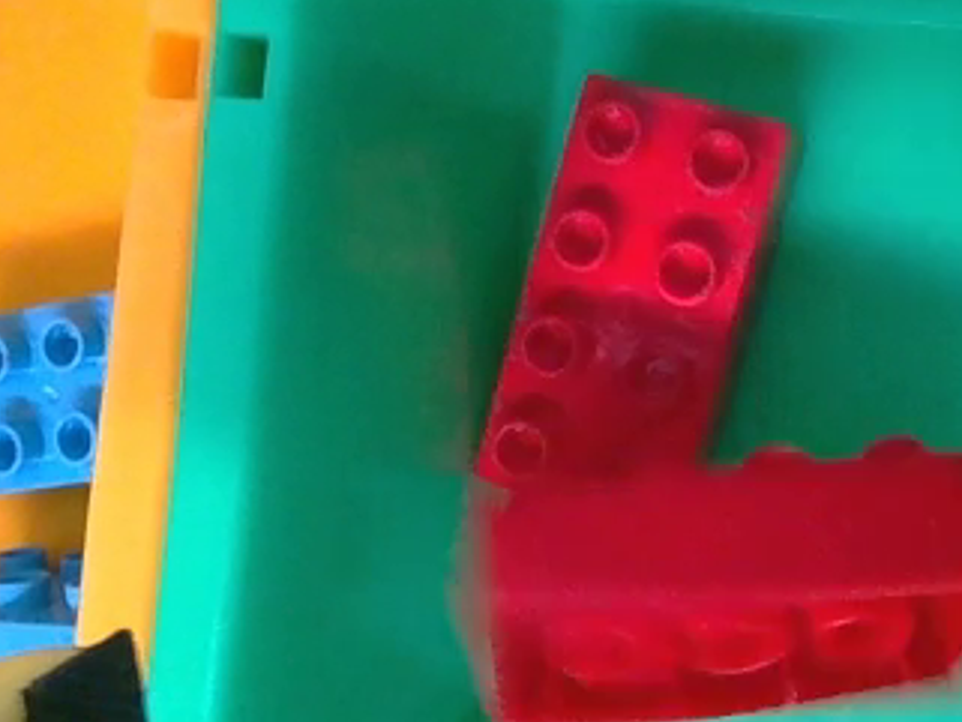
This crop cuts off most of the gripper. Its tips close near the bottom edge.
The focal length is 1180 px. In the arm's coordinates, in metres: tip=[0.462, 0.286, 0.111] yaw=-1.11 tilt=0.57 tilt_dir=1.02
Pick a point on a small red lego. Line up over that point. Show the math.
Small red lego: at (654, 235)
Spot straight below the gripper: (750, 566)
Error right in the image: about -0.020 m
Error up in the image: about 0.041 m
Image right, in the arm's axes = (cos(yaw), sin(yaw)) = (cos(-1.11), sin(-1.11)) = (0.445, -0.896)
Image up, in the arm's axes = (-sin(yaw), cos(yaw)) = (0.896, 0.445)
Move = error right * image right + error up * image up = -0.020 * (0.445, -0.896) + 0.041 * (0.896, 0.445) = (0.028, 0.036) m
Goal = tip + move = (0.462, 0.286) + (0.028, 0.036) = (0.490, 0.322) m
Distance to move = sqrt(0.028^2 + 0.036^2) = 0.046 m
Lined up before moving (within 0.02 m)? 0.046 >= 0.02, so no
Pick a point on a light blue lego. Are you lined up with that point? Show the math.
Light blue lego: at (7, 384)
Spot straight below the gripper: (750, 566)
Error right in the image: about -0.138 m
Error up in the image: about 0.017 m
Image right, in the arm's axes = (cos(yaw), sin(yaw)) = (cos(-1.11), sin(-1.11)) = (0.445, -0.896)
Image up, in the arm's axes = (-sin(yaw), cos(yaw)) = (0.896, 0.445)
Move = error right * image right + error up * image up = -0.138 * (0.445, -0.896) + 0.017 * (0.896, 0.445) = (-0.046, 0.131) m
Goal = tip + move = (0.462, 0.286) + (-0.046, 0.131) = (0.416, 0.417) m
Distance to move = sqrt((-0.046)^2 + 0.131^2) = 0.139 m
Lined up (within 0.02 m)? 0.139 >= 0.02, so no
